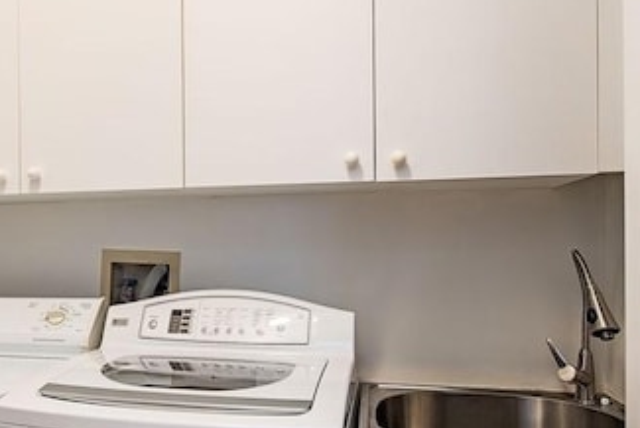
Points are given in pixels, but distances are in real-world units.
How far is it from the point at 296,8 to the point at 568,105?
0.65m

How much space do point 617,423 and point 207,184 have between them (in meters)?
1.16

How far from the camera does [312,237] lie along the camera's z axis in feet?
6.14

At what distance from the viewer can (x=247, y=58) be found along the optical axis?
1.50 metres

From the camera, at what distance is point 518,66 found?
57.8 inches

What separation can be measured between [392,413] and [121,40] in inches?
48.8

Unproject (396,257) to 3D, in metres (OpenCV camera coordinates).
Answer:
(0.22, 0.14, 1.86)

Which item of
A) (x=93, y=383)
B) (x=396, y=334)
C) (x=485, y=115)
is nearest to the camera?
(x=93, y=383)

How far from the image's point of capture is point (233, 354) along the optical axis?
157 centimetres

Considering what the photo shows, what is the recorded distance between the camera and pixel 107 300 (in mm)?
1789

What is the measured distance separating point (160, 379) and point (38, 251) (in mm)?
895

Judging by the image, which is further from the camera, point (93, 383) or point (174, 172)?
point (174, 172)

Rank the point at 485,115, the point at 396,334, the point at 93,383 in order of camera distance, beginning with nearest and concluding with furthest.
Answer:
the point at 93,383, the point at 485,115, the point at 396,334

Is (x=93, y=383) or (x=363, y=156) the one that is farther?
(x=363, y=156)

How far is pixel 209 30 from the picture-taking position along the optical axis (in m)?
1.50

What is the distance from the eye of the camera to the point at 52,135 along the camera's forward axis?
151 cm

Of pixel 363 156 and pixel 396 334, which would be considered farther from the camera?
pixel 396 334

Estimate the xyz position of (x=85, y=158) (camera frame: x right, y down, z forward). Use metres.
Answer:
(-0.63, -0.15, 1.51)

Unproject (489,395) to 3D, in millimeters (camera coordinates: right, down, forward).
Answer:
(456, 512, 1755)

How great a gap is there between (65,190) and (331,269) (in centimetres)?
83

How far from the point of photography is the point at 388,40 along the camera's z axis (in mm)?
1483

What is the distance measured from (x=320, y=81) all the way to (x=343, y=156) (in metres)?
0.19

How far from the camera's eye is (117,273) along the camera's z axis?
1870 mm
